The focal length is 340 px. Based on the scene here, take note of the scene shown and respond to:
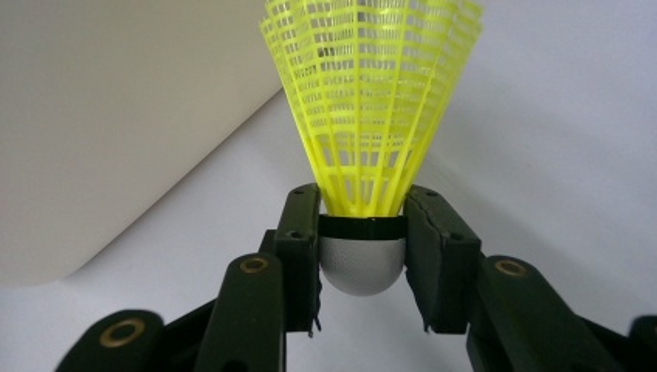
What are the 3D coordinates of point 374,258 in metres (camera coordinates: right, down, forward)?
(0.013, 0.019, 0.092)

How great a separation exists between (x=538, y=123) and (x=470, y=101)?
0.030 metres

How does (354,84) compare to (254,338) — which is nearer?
(254,338)

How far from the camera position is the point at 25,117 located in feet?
0.328

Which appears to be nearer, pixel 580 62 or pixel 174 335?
pixel 174 335

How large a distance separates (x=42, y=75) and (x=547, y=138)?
18.3cm

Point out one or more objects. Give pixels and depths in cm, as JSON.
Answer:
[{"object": "yellow plastic shuttlecock", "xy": [372, 101], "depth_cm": 8.3}]

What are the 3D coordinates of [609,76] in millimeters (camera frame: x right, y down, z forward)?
(124, -48, 146)

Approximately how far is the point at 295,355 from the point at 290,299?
0.082 metres

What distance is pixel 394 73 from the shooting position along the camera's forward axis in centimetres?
8.0

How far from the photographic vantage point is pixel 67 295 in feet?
0.588

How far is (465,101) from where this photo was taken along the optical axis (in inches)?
6.23

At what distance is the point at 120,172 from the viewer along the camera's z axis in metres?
0.139

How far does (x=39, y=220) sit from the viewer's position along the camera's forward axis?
0.430 ft

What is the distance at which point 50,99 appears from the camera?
101 millimetres

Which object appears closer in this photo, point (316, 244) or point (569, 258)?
point (316, 244)

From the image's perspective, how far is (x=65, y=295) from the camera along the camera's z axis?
0.179 metres

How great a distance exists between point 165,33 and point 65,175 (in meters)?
0.066
